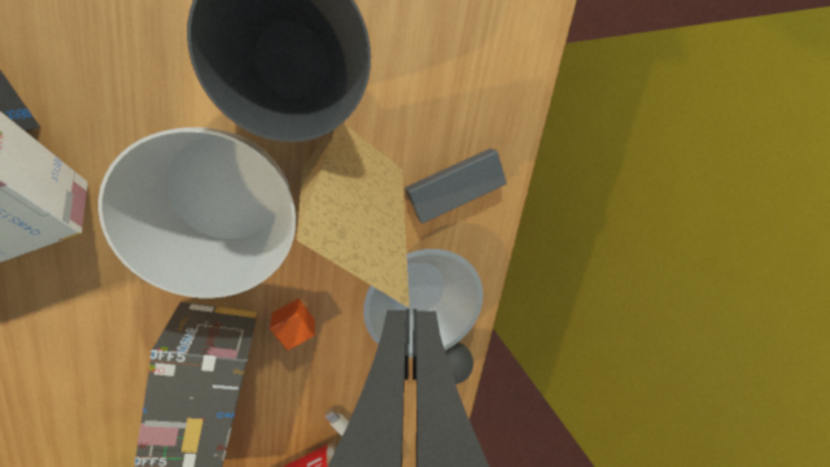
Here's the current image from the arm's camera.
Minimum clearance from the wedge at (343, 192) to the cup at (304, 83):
1.8 cm
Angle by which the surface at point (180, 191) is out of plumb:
90°
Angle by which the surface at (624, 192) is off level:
90°
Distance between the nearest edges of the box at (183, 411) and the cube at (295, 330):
1.1 cm
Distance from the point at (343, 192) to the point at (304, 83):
10.7 cm
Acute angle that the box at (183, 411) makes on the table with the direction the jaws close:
73°
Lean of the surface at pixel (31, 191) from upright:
1°
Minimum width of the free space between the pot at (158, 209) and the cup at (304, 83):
1.4 cm
